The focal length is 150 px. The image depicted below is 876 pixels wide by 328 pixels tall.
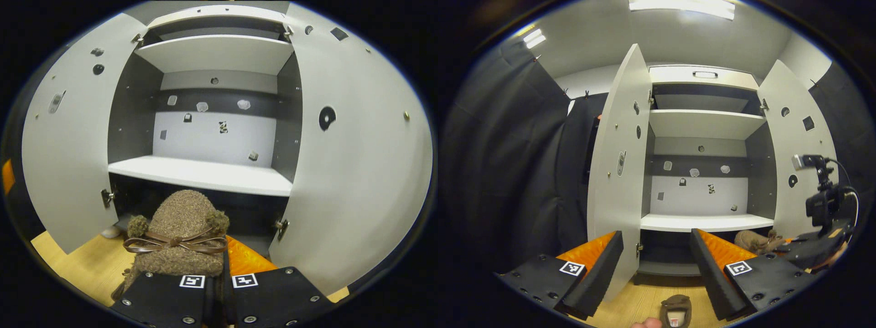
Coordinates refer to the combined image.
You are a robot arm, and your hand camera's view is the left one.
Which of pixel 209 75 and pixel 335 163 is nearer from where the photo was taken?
pixel 335 163

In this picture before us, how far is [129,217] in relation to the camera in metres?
0.378

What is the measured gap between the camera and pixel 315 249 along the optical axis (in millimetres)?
136

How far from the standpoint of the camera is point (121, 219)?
36.1cm

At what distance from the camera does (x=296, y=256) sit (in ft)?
0.581

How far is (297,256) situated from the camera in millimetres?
175

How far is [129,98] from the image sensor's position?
36.4 cm

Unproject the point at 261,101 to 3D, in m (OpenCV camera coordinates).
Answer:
(0.168, -0.276, 0.509)

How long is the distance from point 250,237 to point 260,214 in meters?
0.152

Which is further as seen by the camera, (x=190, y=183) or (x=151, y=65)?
(x=151, y=65)

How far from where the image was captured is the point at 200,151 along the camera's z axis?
22.58 inches

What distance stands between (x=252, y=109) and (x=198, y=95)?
0.755 feet

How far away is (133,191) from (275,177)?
0.480m

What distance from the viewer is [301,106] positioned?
0.283 m

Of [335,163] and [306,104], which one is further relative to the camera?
[306,104]

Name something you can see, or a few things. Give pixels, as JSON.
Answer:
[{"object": "fuzzy brown shoe", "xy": [182, 228]}, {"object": "wooden floor", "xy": [89, 269]}]

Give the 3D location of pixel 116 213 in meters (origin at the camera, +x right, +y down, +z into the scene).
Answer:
(-0.322, 0.175, 0.350)

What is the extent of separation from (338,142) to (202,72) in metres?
0.592
